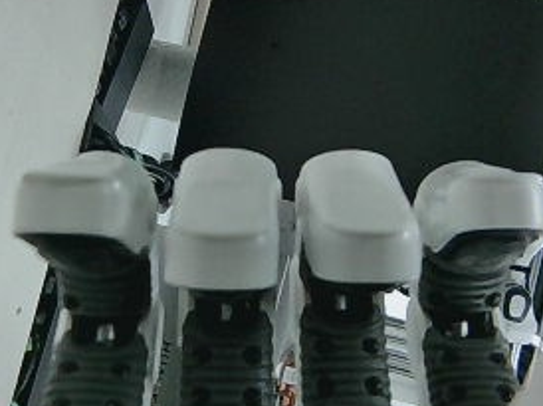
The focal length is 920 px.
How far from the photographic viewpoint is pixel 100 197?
14.5cm

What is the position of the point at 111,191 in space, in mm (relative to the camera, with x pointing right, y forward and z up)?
(-25, 146, 2)

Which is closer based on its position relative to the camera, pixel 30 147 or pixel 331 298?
pixel 331 298

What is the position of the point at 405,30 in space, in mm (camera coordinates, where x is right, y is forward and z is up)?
(112, 772, 145)

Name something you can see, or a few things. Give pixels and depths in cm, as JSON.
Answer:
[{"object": "black monitor", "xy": [405, 0], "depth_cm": 77.4}]

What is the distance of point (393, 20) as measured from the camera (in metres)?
0.775

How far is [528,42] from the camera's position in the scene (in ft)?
2.466

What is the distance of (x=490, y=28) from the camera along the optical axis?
75.7 centimetres

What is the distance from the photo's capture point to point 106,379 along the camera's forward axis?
0.169 metres

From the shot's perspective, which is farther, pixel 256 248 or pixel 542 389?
pixel 256 248

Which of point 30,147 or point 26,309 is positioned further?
point 26,309

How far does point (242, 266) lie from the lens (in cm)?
16.6

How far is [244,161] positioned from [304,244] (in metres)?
0.020

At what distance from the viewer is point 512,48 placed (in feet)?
2.473

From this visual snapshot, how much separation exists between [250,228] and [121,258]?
2.4 centimetres

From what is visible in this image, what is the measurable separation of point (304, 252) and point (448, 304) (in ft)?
0.102

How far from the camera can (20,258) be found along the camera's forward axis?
0.581m
